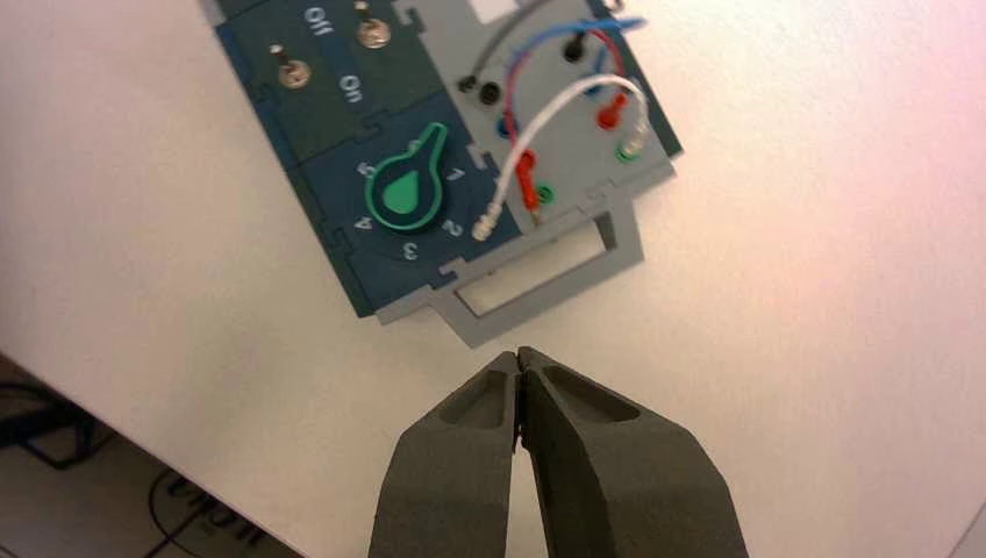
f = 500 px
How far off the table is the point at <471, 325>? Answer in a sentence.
Its height is 8 cm.

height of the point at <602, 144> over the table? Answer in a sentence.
It's 9 cm up.

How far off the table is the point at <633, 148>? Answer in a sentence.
Its height is 9 cm.

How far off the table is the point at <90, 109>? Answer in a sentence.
It's 0 cm up.

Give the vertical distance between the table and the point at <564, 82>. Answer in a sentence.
Its height is 9 cm.

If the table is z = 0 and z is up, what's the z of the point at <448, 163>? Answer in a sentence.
It's 9 cm up.

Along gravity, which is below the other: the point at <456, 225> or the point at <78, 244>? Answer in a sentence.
The point at <78, 244> is lower.

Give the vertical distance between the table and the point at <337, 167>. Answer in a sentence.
Its height is 9 cm.

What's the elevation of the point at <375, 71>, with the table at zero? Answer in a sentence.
Its height is 9 cm.

